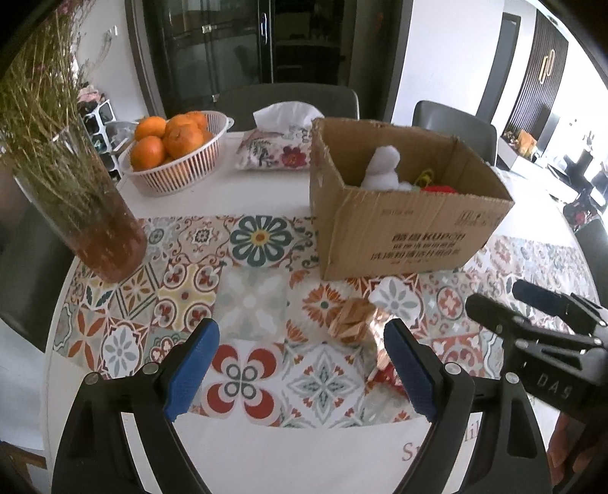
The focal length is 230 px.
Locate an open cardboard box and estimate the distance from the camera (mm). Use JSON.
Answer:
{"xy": [399, 232], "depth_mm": 221}

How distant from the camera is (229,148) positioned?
0.482 metres

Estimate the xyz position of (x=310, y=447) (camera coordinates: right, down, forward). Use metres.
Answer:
(0.010, 0.205, 0.192)

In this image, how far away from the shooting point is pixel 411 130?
26.4 cm

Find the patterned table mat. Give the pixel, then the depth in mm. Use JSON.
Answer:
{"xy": [251, 304], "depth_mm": 285}

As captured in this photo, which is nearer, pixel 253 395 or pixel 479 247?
pixel 253 395

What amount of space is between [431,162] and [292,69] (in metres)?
1.492

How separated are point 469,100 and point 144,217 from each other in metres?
1.749

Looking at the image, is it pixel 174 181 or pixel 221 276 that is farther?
pixel 174 181

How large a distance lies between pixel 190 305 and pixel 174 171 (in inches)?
9.68

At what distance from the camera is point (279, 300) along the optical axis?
0.289 meters

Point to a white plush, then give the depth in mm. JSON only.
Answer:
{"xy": [382, 167], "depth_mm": 287}

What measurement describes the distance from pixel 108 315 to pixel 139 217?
0.656ft

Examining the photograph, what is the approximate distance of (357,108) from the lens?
0.484 meters

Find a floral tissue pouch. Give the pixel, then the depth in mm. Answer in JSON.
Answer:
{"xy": [277, 148], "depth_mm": 390}

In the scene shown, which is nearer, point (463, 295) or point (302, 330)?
point (302, 330)

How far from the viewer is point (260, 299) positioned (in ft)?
0.950

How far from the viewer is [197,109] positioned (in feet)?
4.069

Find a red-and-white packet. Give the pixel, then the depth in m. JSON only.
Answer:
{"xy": [384, 374], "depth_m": 0.223}

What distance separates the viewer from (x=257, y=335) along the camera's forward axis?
10.39 inches

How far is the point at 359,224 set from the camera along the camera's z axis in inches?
8.16

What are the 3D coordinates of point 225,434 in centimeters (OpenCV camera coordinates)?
(-8.4, 19.6, 19.7)
